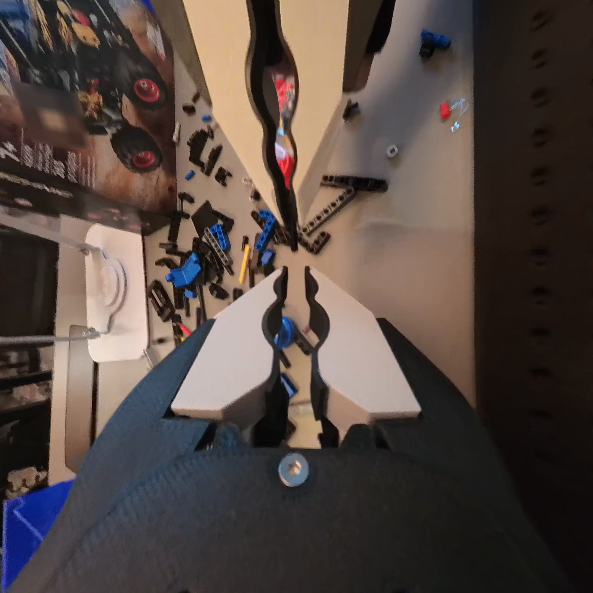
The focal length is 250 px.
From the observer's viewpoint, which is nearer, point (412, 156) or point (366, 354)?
point (366, 354)

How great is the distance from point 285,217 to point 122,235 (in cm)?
34.5

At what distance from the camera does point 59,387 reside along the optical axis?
47.0 centimetres

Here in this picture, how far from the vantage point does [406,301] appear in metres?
0.18

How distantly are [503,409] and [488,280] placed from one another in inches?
2.93

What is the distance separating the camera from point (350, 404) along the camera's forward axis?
65 mm

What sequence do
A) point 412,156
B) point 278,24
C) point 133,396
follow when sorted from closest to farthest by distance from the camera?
point 133,396
point 278,24
point 412,156

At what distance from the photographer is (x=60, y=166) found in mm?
221

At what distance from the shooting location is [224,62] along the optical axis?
0.10 meters

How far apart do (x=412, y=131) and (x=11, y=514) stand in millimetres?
581

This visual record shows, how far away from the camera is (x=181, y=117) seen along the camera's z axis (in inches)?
12.63

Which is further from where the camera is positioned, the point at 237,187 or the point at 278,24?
the point at 237,187

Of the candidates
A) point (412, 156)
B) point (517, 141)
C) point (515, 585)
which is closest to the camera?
point (515, 585)

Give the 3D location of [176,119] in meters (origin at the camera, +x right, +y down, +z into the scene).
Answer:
(-0.157, -0.233, 0.326)

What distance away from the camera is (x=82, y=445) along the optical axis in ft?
1.38

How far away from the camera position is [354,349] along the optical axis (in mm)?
82

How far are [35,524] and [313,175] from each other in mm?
424

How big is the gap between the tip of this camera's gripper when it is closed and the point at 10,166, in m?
0.25

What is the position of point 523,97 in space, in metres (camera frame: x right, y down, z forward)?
(0.129, -0.113, 0.141)

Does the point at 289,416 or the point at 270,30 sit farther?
the point at 289,416

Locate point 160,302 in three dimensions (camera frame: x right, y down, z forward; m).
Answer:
(-0.174, 0.008, 0.317)

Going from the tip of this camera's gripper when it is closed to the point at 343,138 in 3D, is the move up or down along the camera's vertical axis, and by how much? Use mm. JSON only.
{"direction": "up", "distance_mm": 120}

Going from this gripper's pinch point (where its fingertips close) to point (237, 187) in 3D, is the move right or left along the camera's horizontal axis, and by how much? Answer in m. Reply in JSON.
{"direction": "left", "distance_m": 0.064}

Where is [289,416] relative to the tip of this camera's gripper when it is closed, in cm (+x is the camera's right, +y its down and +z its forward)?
(-0.7, 12.6, 7.7)

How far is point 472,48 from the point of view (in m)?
0.17

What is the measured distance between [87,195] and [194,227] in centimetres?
10.0

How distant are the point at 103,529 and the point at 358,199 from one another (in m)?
0.22
